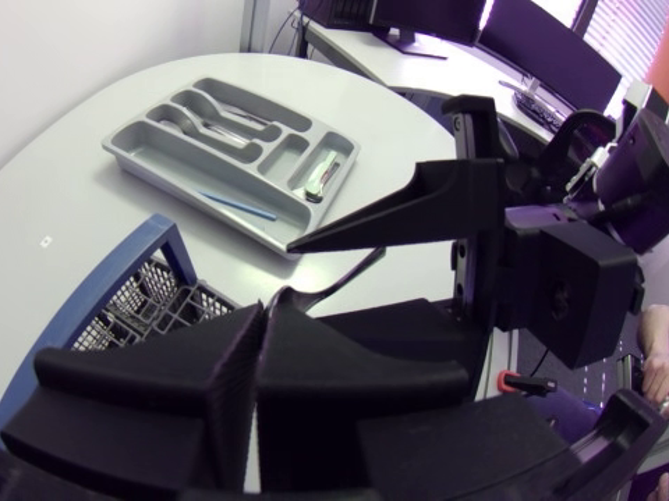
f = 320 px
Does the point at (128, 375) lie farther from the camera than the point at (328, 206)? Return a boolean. false
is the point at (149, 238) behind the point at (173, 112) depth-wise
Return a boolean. false
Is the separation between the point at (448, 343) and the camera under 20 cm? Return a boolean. true
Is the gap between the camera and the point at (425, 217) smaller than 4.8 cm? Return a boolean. false
